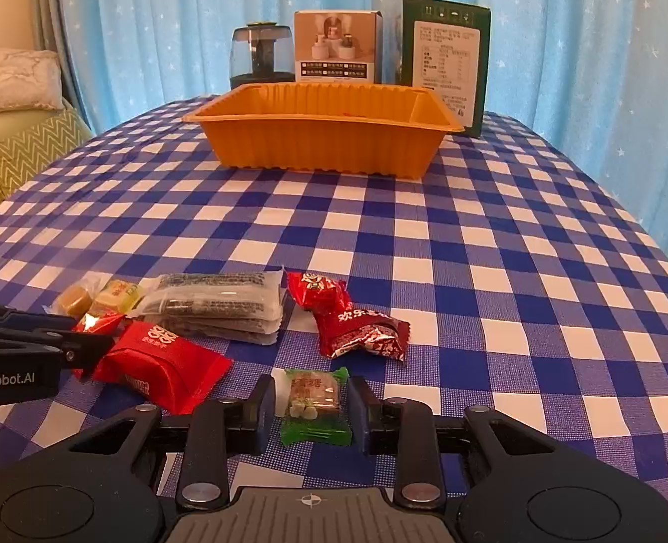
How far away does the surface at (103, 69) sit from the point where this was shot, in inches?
About 42.8 in

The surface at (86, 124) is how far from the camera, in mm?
About 1236 mm

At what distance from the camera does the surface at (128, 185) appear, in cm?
About 37.2 cm

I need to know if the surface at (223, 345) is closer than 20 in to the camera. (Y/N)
Y

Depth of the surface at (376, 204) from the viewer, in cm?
About 32.6 cm

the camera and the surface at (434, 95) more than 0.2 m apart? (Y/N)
Y

